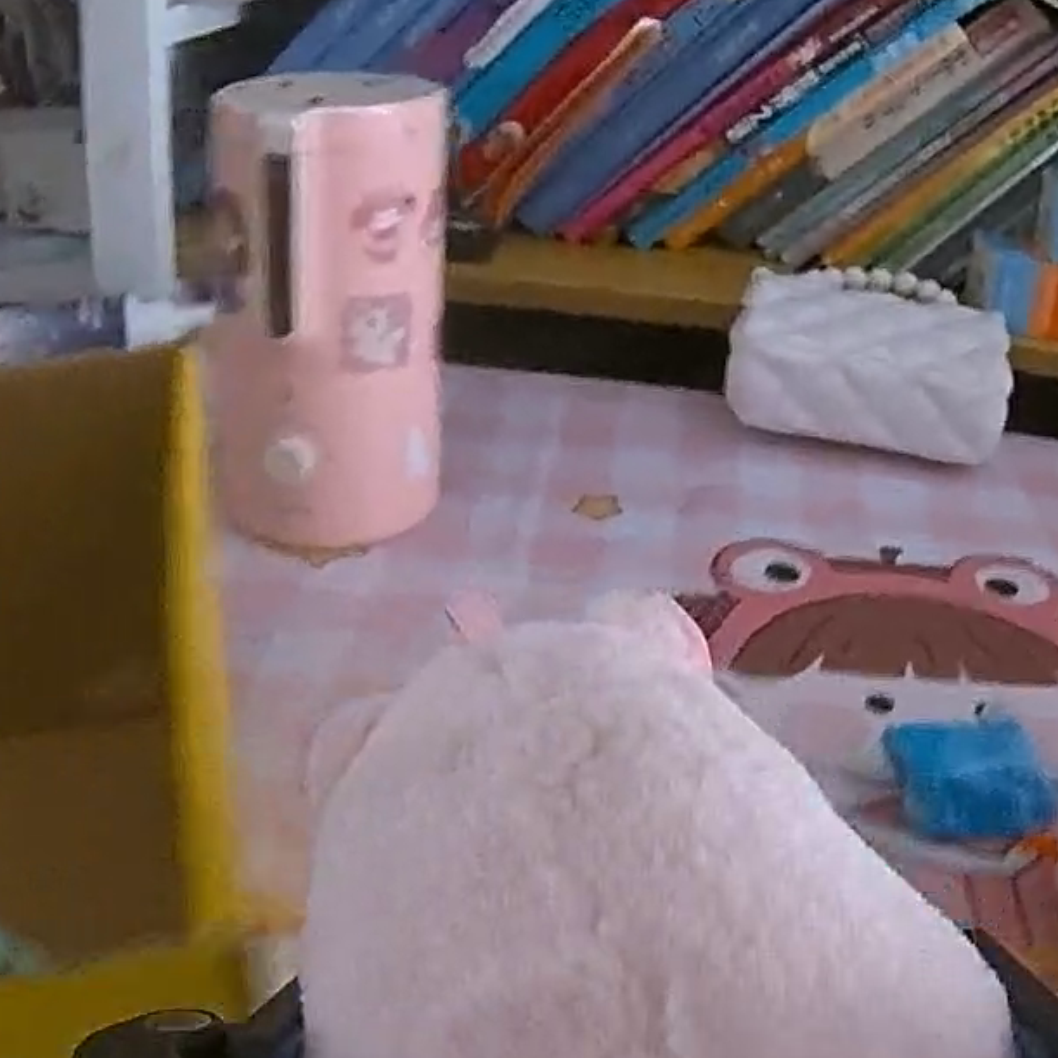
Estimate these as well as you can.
Would panning the wrist camera slightly right bring the pink cartoon cylinder at [324, 205] nearer the image centre?
A: yes B: no
B

Placing cropped thumbnails of the pink cartoon cylinder at [324, 205] and the white quilted pouch at [873, 361] side by side in their original left-to-right order, which would be at the right end, the pink cartoon cylinder at [324, 205] or the white quilted pouch at [873, 361]?
A: the pink cartoon cylinder B: the white quilted pouch
B

Suppose the lens faces south horizontally: is the white quilted pouch at [873, 361] more to the west or east of the image centre?
A: west B: east
A

